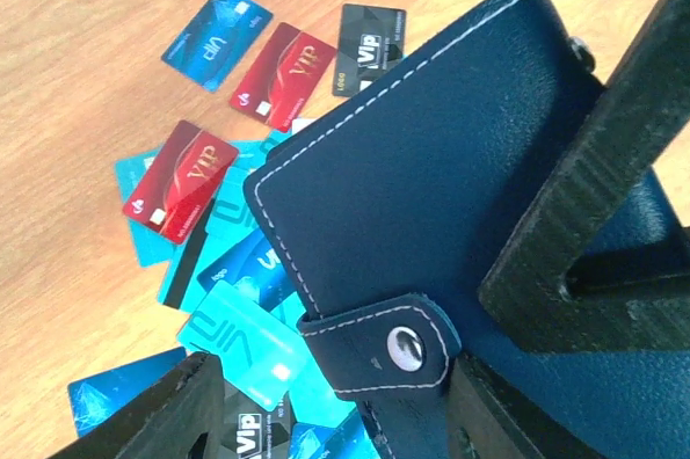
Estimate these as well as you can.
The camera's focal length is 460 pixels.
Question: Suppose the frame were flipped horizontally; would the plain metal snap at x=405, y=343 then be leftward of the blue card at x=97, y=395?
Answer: yes

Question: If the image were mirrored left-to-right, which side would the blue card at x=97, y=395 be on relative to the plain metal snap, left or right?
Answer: right

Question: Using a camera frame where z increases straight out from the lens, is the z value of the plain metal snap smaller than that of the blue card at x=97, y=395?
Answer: yes

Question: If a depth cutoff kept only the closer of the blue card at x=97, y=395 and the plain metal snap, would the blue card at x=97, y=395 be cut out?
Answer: yes

